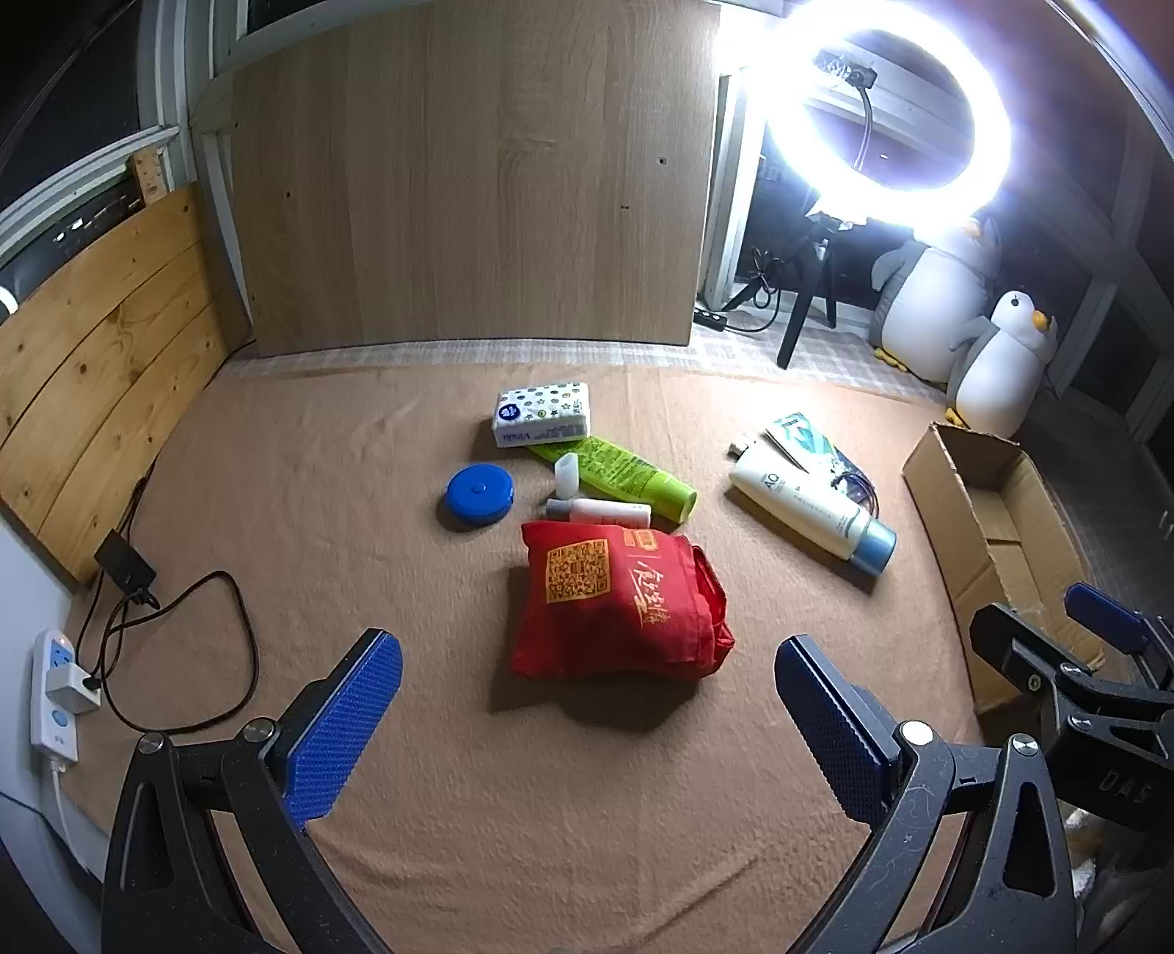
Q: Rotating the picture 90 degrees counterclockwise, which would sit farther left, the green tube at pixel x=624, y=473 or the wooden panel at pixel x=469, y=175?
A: the wooden panel
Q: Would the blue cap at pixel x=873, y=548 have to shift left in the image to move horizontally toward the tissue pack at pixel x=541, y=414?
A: yes
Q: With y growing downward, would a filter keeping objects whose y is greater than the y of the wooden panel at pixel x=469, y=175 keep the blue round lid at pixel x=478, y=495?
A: yes
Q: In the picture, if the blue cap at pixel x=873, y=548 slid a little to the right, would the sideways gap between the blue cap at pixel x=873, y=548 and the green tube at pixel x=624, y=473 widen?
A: yes
